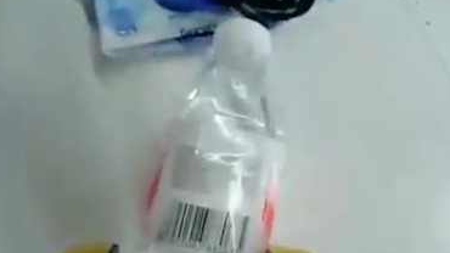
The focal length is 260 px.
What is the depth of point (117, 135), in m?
0.143
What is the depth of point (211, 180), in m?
0.088
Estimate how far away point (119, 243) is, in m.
0.128
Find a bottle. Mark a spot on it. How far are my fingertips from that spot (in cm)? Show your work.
Where the fingertips would meet: pixel (210, 239), depth: about 12.8 cm
Bottle: pixel (211, 200), depth: about 8.6 cm
Forward = object depth - fingertip depth = 8.6 - 12.8 = -4.2 cm
Right of the fingertips: about -0.4 cm
Down from the fingertips: about -3.3 cm
Distance = sqrt(forward^2 + right^2 + down^2) = sqrt((-4.2)^2 + (-0.4)^2 + (-3.3)^2) = 5.4 cm
